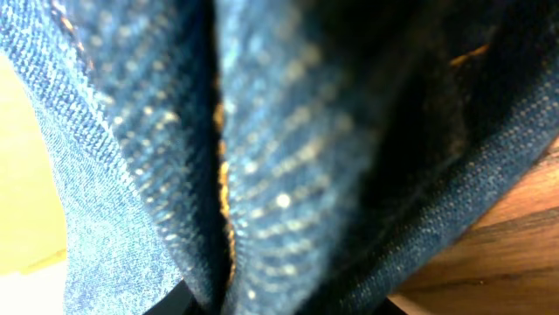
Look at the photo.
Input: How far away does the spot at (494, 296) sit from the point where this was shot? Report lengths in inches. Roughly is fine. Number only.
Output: 3
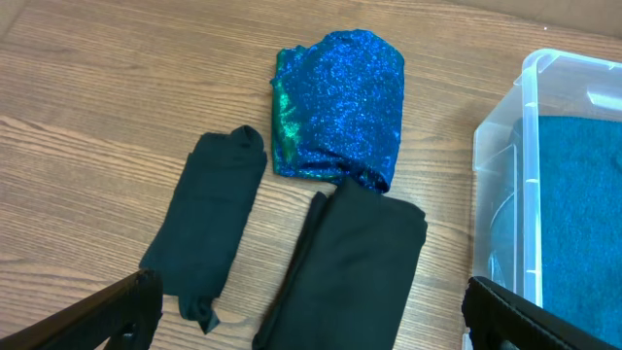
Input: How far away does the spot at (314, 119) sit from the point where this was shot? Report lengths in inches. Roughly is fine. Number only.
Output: 14
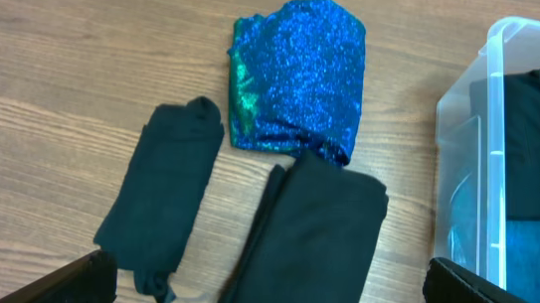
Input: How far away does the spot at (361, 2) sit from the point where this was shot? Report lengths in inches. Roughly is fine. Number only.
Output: 19
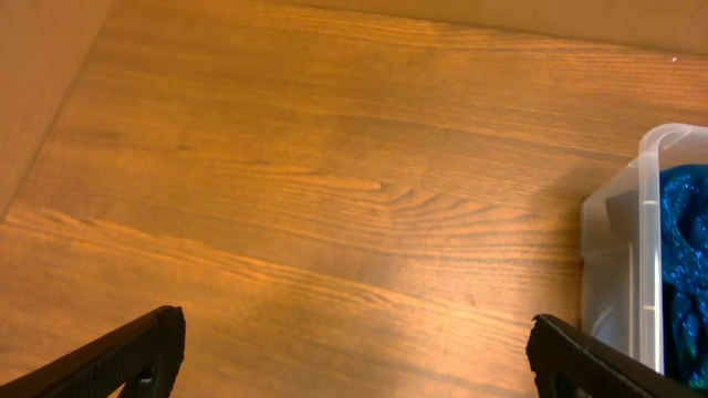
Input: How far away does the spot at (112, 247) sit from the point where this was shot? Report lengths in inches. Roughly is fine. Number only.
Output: 17
